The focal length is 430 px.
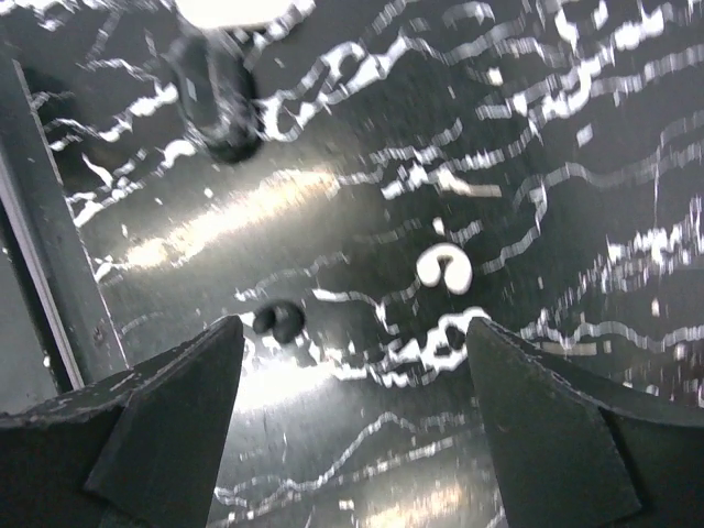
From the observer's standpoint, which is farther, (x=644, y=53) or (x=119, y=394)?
(x=644, y=53)

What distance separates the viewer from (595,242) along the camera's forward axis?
0.236 metres

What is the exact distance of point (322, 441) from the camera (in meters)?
0.241

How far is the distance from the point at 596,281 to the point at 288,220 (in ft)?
0.571

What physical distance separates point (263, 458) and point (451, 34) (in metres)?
0.263

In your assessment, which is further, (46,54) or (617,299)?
(46,54)

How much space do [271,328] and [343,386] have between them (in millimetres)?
52

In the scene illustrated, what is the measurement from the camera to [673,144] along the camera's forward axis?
23.5 centimetres

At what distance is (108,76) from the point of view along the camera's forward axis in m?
0.253

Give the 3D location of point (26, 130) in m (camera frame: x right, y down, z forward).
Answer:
(-0.199, -0.083, 0.257)

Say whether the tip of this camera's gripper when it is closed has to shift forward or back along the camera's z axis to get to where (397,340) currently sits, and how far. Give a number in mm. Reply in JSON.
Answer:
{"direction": "forward", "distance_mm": 91}

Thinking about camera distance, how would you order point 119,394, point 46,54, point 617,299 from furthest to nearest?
1. point 46,54
2. point 617,299
3. point 119,394

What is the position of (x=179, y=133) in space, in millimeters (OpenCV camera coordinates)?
(-103, -79, 250)

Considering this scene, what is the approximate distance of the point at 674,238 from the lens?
23.3cm

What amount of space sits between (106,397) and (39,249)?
0.232m

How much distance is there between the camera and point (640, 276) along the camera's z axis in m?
0.234

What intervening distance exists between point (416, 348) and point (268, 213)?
0.112m

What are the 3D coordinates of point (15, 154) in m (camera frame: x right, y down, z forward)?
(-0.206, -0.069, 0.258)

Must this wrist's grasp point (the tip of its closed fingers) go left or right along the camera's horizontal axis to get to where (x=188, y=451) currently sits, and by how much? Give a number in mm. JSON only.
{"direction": "left", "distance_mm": 38}

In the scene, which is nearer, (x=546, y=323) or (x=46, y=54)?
(x=546, y=323)

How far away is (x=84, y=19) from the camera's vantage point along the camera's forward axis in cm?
25.5

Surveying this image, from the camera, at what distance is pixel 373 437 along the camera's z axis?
9.41 inches

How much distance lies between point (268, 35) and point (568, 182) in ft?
0.623

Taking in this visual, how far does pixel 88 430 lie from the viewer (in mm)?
64

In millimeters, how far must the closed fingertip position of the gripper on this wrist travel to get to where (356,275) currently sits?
94

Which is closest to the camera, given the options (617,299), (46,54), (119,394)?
(119,394)

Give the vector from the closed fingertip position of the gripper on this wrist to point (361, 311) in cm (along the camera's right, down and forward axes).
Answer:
(0.5, 0.5, 9.2)
